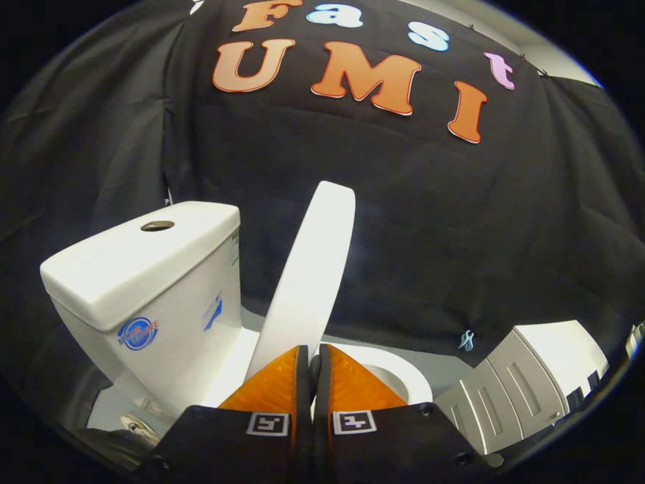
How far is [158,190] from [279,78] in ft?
2.45

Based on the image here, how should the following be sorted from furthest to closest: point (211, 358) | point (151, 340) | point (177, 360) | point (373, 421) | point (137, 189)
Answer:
point (137, 189), point (211, 358), point (177, 360), point (151, 340), point (373, 421)

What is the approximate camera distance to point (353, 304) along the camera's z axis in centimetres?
109.4

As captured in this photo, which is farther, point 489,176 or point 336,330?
point 336,330

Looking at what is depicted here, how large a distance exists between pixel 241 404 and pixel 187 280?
23.1cm

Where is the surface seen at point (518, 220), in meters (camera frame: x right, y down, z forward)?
(0.968, -0.132, 0.899)

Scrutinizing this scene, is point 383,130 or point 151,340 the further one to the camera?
point 383,130

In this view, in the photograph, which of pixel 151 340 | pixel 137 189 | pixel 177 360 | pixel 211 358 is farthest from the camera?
pixel 137 189

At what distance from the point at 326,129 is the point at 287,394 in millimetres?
939

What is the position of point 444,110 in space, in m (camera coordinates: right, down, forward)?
(0.507, -0.626, 0.767)

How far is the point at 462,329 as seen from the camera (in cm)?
113.9

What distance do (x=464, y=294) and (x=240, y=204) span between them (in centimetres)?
117.2

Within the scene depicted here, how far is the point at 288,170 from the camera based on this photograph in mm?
896

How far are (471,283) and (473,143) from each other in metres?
0.76

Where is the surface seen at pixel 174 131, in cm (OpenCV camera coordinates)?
(-65.5, -58.5, 83.7)

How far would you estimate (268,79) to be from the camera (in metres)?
0.76

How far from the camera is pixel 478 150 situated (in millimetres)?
816

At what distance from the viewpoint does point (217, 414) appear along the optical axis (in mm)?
60

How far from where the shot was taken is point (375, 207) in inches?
36.61

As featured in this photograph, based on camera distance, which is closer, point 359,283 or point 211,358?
point 211,358

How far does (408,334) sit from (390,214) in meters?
0.74

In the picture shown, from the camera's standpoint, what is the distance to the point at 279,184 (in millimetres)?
917

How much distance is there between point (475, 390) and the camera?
46.0 centimetres
